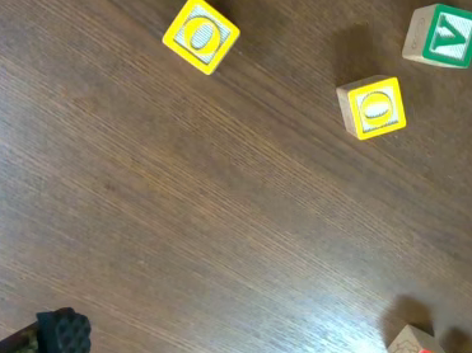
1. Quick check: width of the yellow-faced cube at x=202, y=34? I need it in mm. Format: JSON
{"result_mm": 31}
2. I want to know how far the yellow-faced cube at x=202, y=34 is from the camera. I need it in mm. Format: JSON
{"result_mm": 218}
